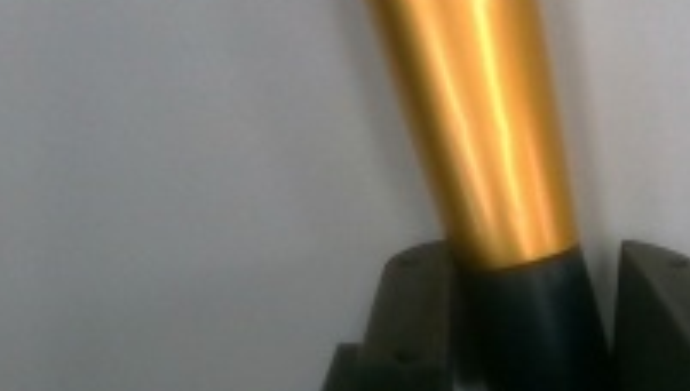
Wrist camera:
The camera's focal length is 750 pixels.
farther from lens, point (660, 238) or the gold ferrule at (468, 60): Point (660, 238).
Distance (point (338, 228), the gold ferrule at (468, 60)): 4.0 centimetres.
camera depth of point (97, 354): 12.6 centimetres.
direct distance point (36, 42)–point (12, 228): 2.9 centimetres.
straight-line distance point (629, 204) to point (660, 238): 0.7 centimetres.
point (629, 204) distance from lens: 11.0 centimetres.
